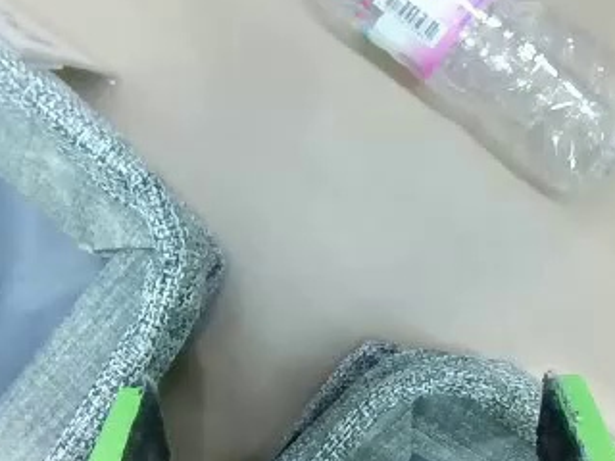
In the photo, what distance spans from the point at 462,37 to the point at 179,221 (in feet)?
0.462

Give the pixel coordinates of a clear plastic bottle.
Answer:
(458, 29)

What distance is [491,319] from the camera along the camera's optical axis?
0.875 ft

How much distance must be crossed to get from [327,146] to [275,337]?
0.247 feet

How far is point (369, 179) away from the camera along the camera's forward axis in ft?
0.879

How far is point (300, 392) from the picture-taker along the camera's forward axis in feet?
0.841

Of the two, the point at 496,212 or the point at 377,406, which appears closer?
the point at 377,406

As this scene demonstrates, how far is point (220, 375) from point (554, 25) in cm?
18.8

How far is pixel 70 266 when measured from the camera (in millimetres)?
244

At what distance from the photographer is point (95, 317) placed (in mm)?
234

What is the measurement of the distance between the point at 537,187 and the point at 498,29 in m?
0.068

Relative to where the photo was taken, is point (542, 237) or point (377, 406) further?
point (542, 237)

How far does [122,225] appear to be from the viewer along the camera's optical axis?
162 mm

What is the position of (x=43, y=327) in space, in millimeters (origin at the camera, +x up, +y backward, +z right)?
(-36, -240, -96)

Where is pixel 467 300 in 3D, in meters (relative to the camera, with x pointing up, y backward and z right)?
(-0.028, -0.267, 0.063)

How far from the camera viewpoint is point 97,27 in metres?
0.263

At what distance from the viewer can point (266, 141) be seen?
0.870ft

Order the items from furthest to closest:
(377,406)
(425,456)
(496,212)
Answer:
(496,212) → (425,456) → (377,406)
